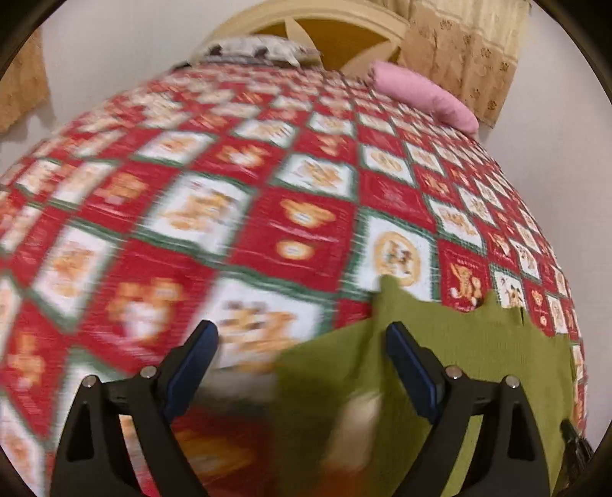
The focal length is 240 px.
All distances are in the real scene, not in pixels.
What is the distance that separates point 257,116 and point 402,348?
40.0 centimetres

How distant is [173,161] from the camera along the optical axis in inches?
8.56

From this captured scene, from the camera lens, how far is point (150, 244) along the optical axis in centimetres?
15.7

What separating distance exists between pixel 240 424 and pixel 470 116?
1.242 metres

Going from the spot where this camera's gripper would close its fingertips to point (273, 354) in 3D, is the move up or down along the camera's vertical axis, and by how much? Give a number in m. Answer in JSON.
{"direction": "down", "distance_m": 0.020}

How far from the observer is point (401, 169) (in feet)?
0.994

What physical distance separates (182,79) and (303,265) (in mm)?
847

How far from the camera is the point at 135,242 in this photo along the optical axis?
155mm

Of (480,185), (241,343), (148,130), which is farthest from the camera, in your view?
(480,185)

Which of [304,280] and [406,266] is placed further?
[406,266]

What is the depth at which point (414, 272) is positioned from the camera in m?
0.186

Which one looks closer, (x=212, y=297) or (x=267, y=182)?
(x=212, y=297)

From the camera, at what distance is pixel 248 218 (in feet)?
0.625

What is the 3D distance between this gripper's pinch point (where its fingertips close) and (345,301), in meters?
0.045

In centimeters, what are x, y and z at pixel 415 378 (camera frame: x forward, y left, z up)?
(7.6, -4.6, -4.6)

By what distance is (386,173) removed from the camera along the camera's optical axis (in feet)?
0.935

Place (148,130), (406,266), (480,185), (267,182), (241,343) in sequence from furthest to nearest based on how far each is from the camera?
(480,185) → (148,130) → (267,182) → (406,266) → (241,343)

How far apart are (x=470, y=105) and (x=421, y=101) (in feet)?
2.194

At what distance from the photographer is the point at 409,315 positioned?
0.143 m

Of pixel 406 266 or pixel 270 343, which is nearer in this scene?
pixel 270 343

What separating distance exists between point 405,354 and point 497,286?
222 millimetres

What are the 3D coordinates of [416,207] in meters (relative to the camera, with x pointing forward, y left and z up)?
(0.247, -0.139, 0.064)

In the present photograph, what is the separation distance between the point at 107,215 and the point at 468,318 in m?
0.338

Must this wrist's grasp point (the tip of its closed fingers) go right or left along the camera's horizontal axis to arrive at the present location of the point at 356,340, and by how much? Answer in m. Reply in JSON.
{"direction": "right", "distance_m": 0.034}

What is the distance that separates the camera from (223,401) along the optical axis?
0.353ft

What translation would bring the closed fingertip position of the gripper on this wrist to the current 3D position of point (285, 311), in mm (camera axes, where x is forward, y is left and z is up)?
(19, 8, 3)

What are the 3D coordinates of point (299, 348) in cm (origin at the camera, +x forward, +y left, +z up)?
(12.4, 0.0, -4.9)
